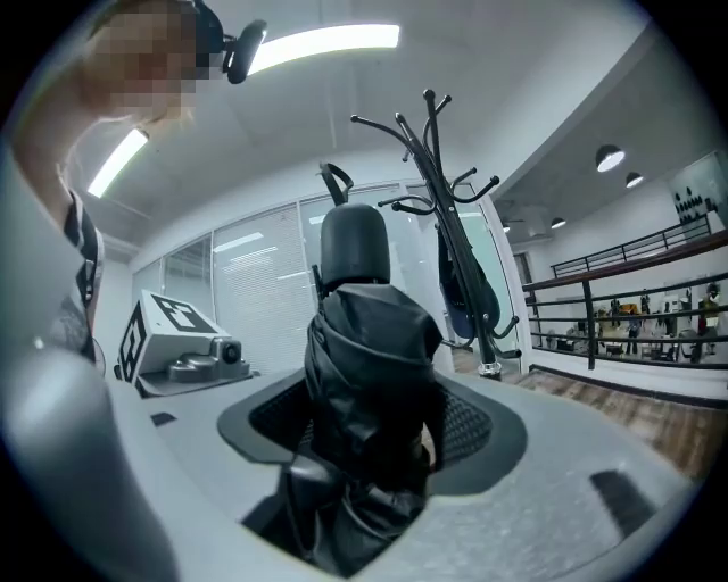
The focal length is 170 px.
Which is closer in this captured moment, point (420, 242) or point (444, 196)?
point (444, 196)

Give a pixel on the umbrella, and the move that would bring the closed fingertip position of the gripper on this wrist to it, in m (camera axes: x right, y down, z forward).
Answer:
[370,335], offset (0.008, -0.030, -0.030)

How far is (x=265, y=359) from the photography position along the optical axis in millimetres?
1385

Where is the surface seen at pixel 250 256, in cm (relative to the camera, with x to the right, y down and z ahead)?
(-117.8, -29.2, 152.1)

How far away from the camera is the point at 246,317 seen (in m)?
1.435

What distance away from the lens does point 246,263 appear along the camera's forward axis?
4.953ft

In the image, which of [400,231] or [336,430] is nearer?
[336,430]

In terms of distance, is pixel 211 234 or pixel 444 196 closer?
pixel 444 196

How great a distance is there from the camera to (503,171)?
1.384 metres

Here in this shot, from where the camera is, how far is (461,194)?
5.807ft

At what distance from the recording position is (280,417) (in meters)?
0.064

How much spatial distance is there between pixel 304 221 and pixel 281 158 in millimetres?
990

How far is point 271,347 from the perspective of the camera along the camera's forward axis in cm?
140.4

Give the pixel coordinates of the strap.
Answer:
(338, 185)

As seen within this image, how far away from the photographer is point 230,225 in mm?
1558

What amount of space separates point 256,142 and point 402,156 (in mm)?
1897

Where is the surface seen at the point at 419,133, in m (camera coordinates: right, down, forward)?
(0.652, -1.914, 1.684)

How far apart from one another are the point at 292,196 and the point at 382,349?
1.997 metres

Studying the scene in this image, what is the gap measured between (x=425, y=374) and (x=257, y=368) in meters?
1.842
